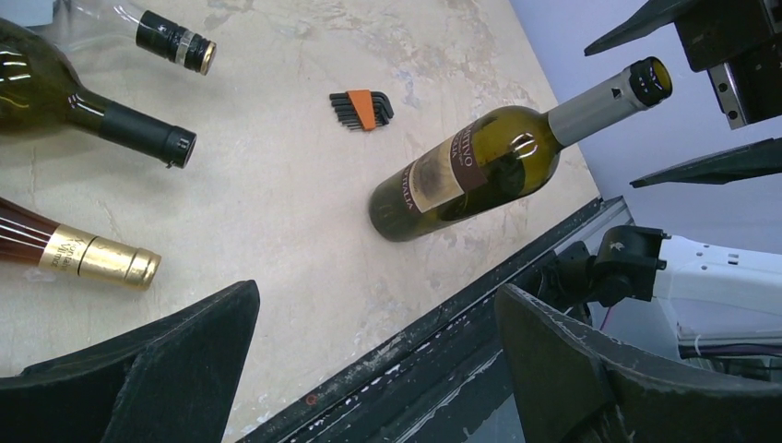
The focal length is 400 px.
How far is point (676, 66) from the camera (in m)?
0.633
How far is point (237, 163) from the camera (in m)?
0.378
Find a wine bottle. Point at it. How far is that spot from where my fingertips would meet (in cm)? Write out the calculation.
Where the fingertips would meet: at (376, 289), depth ≈ 14.8 cm
Wine bottle: at (492, 163), depth ≈ 29.9 cm
Forward = object depth - fingertip depth = 29.9 - 14.8 = 15.1 cm
Right of the fingertips ≈ 8.0 cm
Down from the fingertips ≈ -6.9 cm
Distance = √(forward² + right² + down²) = √(15.1² + 8.0² + (-6.9)²) = 18.4 cm
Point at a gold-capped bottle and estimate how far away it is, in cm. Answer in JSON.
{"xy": [41, 244], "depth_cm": 24.4}
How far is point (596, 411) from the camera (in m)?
0.074
